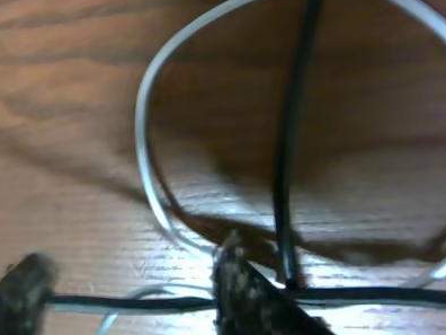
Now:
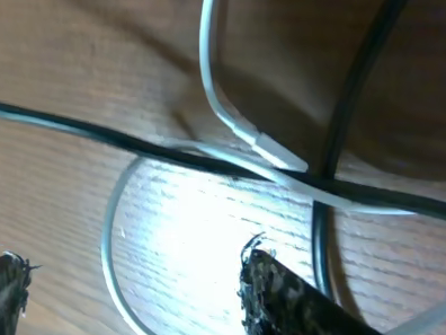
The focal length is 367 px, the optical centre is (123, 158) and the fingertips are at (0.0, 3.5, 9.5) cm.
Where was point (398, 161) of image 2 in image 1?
[353, 253]
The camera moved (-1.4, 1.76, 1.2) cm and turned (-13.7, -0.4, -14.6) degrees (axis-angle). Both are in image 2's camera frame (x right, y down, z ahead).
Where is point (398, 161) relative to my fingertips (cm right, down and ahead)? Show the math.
Same point in image 1: (353, 253)
Lens distortion: small
Corrected for the turn = (353, 253) rotated by (13.7, 0.4, 14.6) degrees = (326, 216)
Disparity in x = 326 - 398 = -72 px
Pixels from centre = 326 - 123 = 203 px
Depth = (focal length · move right - pixels from centre · move ahead) / disparity = (367 · (-1.4) - 203 · 1.2) / (-72) = (-513.8 - 243.6) / (-72) = -757.4 / (-72) = 10.5 cm
Right of the camera = (x - centre x) · depth / focal length = (398 - 123) · 10.5 / 367 = 7.9 cm
Down from the camera = (y - centre y) · depth / focal length = (161 - 158) · 10.5 / 367 = 0.1 cm
Offset = (right, down, depth) - fingertips = (7.9, 0.1, 10.5) - (0.0, 3.5, 9.5) = (7.9, -3.4, 1.0) cm
Between the fingers? no
